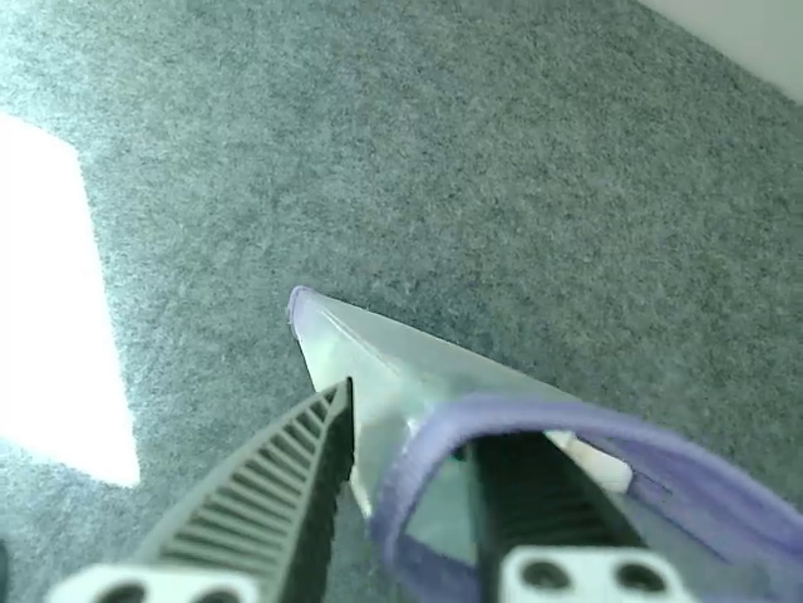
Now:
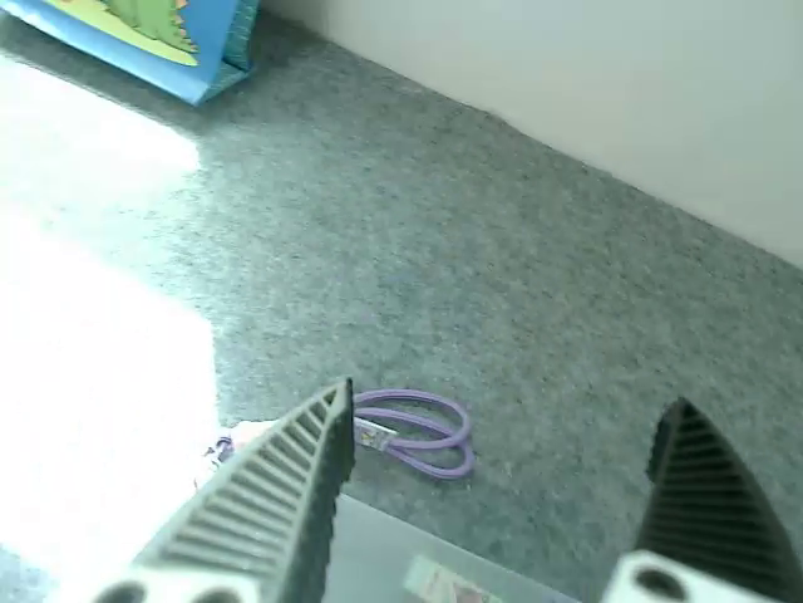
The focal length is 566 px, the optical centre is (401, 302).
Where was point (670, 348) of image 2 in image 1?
[584, 157]
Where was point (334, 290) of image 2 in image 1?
[219, 102]
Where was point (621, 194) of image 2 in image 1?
out of view
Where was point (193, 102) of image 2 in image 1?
out of view
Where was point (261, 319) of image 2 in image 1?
[136, 141]
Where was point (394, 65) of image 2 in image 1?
out of view
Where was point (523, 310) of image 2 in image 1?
[434, 121]
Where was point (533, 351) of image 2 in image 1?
[442, 166]
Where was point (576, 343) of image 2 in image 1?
[488, 156]
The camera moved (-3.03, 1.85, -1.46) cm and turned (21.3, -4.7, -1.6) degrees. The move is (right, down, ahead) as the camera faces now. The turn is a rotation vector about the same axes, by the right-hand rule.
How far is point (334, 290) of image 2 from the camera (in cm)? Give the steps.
Match in image 1: (219, 102)
Lens distortion: small
Without the rotation = (219, 102) rotated by (-21.3, 4.7, 1.6) degrees = (281, 318)
Disparity in x = 281 - 334 = -53 px
Pixels from centre = 281 - 401 = -120 px
Depth = (focal length * move right - pixels from centre * move ahead) / disparity = (566 * (-3.03) - (-120) * (-1.46)) / (-53) = (-1714.98 - 175.2) / (-53) = -1890.18 / (-53) = 35.7 cm
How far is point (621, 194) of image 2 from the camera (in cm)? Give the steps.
Match in image 1: out of view, so can't triangulate
Estimated depth ~ 48.3 cm
